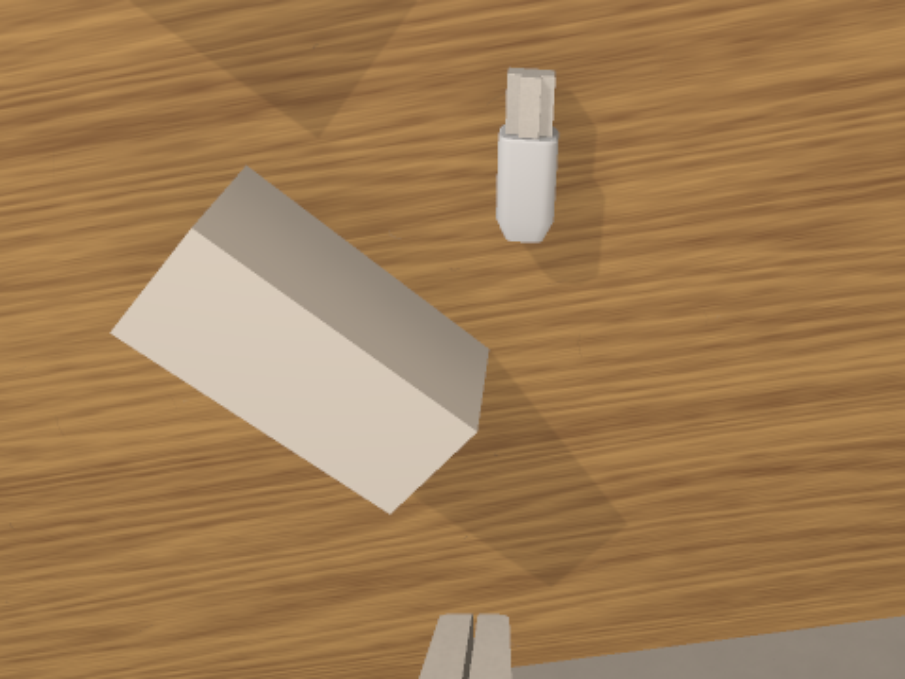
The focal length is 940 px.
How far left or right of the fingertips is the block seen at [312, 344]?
To line the gripper up with the block seen at [312, 344], it needs to move 5.2cm to the left.
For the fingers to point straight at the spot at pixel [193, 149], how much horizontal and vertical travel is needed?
To point right at the spot at pixel [193, 149], I need to shift 8.8cm to the left and 1.0cm up.
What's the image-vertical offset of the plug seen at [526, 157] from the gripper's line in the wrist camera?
To line the gripper up with the plug seen at [526, 157] in its own frame, it must move 1.3cm up.
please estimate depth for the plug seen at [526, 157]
Seen from the camera, the plug seen at [526, 157] lies at a depth of 23.4cm.
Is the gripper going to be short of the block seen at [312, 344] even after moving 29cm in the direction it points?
Nope.
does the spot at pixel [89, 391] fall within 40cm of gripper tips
Yep.
